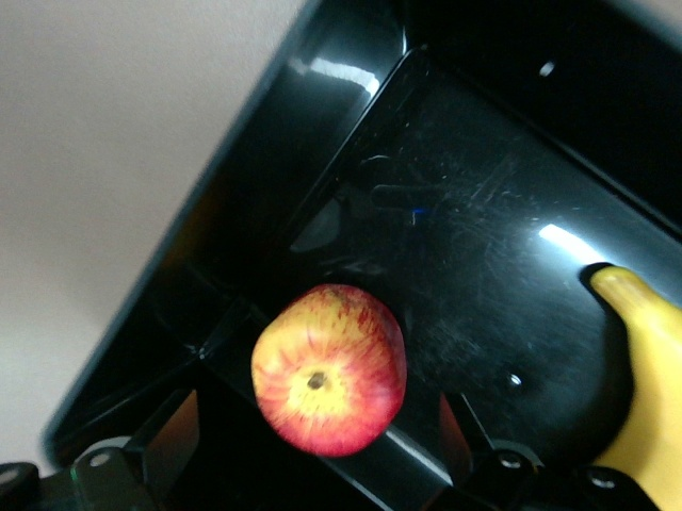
The gripper-frame move from the fingertips to the banana at pixel (645, 451) is 5.8 inches right, 1.1 inches down and 0.8 inches forward.
The gripper-frame move from the fingertips to the apple at pixel (327, 362) is 0.1 inches right, 0.8 inches up and 0.1 inches forward.
